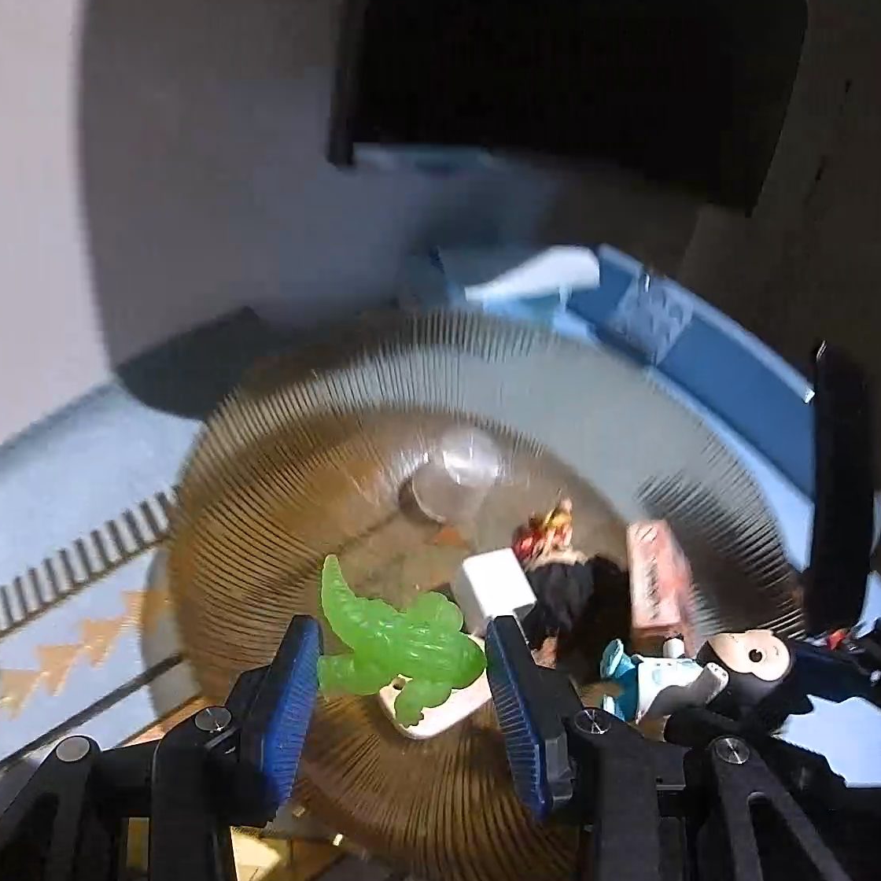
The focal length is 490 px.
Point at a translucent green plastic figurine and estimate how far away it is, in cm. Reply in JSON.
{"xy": [420, 644], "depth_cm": 11.6}
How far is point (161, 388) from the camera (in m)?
0.275
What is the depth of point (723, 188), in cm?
43.0
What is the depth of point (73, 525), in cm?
21.8
